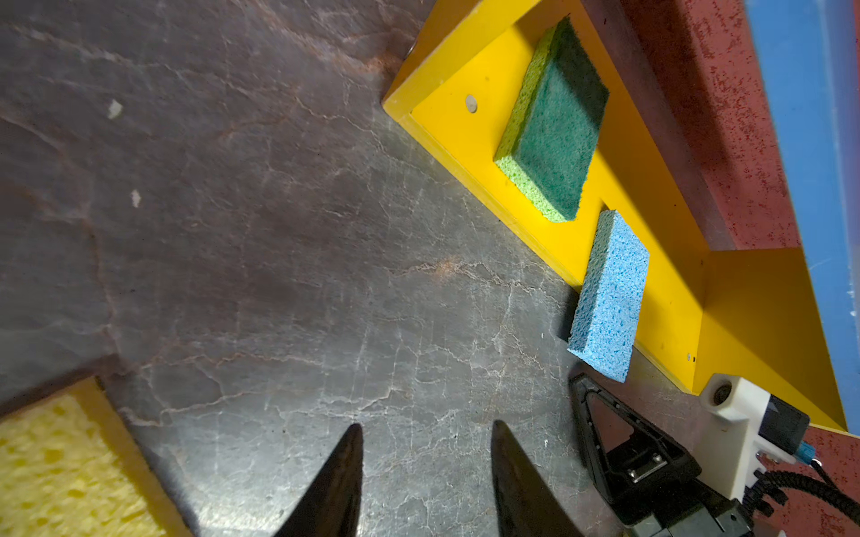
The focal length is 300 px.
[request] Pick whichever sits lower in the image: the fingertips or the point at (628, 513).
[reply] The point at (628, 513) is lower in the image.
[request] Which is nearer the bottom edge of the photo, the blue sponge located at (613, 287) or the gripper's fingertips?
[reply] The gripper's fingertips are closer to the bottom edge than the blue sponge located at (613, 287).
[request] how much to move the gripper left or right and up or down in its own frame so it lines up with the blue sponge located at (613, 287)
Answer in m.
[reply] In the gripper's own frame, pointing the fingers straight at the blue sponge located at (613, 287) calls for a shift of 0.160 meters right and 0.041 meters down.
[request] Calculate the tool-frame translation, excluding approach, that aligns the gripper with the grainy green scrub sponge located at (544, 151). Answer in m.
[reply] Aligning the claw with the grainy green scrub sponge located at (544, 151) in the gripper frame takes 0.078 meters right and 0.062 meters up.
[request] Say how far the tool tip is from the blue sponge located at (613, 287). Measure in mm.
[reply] The fingertips are 227 millimeters from the blue sponge located at (613, 287).
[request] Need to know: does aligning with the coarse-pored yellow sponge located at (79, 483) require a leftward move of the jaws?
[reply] yes
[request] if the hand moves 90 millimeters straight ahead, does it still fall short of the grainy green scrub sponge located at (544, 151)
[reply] yes
